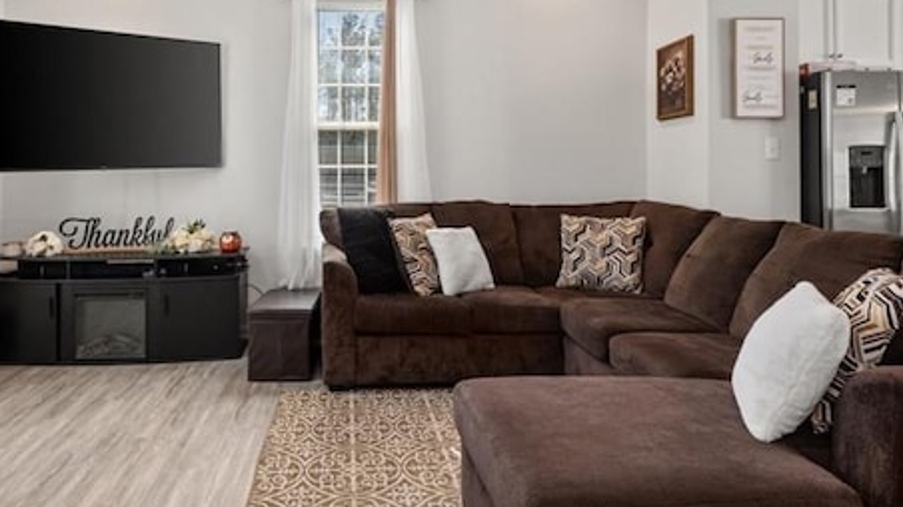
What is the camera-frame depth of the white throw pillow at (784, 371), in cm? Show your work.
Edge pixels: (832, 302), (746, 429)
Physical size across the line of sight ≈ 37.9 cm
Size in the image = √((832 − 746)² + (429 − 302)²) = 153 px
Focal length ≈ 680 px
Distance from the camera = focal length × physical size ÷ size in the image = 680 × 37.9 ÷ 153 = 168.4 cm
